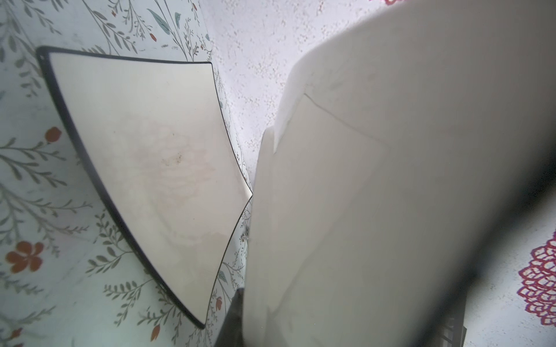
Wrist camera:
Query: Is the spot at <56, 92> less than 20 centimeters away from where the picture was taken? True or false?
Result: True
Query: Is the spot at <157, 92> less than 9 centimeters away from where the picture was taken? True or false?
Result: False
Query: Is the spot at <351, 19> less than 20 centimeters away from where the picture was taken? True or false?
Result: False
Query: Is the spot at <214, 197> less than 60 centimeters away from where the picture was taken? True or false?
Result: True
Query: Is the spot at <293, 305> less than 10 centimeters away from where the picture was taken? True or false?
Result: True
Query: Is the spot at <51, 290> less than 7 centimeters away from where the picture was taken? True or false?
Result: False
